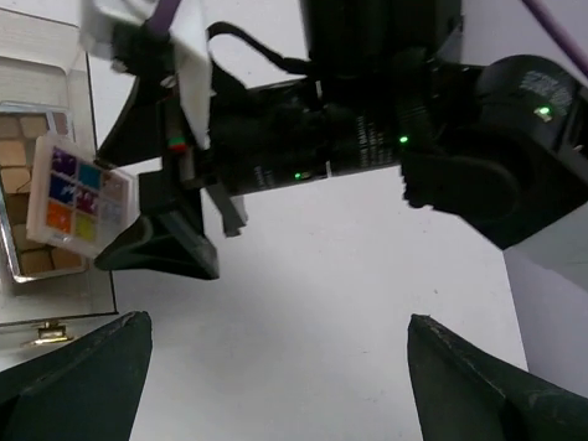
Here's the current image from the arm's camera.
Q1. does the mauve-brown palette @ (13, 130) fall within 20in of gripper tips
(yes/no)
A1. Yes

Q2. Given the gripper's current pointing direction, how far ahead of the fingertips is the multicolour palette @ (82, 207)?
A2. 5.6in

Q3. Horizontal alignment with the multicolour palette @ (82, 207) requires moving which way, left or right?
A3. Left

